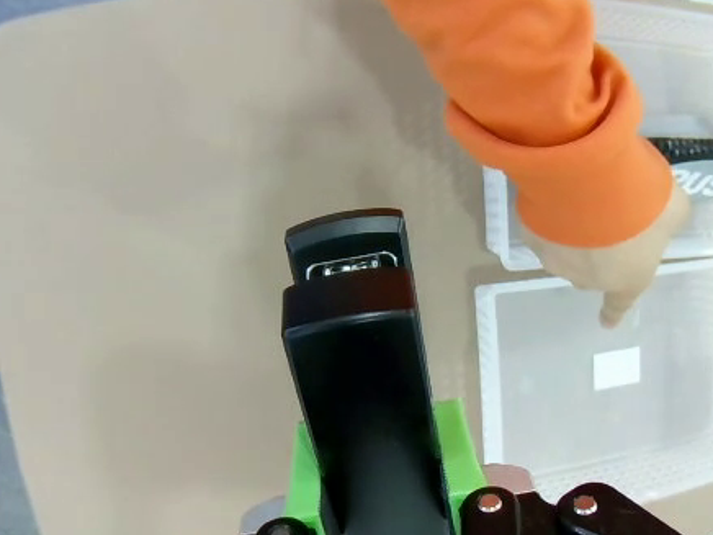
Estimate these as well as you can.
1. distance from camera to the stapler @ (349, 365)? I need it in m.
Approx. 0.116 meters.
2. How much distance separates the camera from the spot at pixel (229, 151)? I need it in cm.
Approx. 47.3 centimeters.
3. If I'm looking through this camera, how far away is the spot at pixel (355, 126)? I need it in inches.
Approx. 18.9 inches.
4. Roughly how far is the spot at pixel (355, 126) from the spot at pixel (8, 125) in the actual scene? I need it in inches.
Approx. 12.1 inches.
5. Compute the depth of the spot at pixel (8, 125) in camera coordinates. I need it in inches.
Approx. 17.8 inches.
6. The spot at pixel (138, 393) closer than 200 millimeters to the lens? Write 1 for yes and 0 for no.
0
